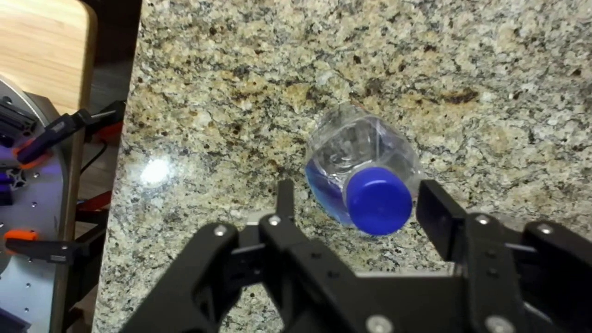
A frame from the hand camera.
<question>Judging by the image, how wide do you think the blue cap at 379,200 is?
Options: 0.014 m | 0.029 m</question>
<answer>0.029 m</answer>
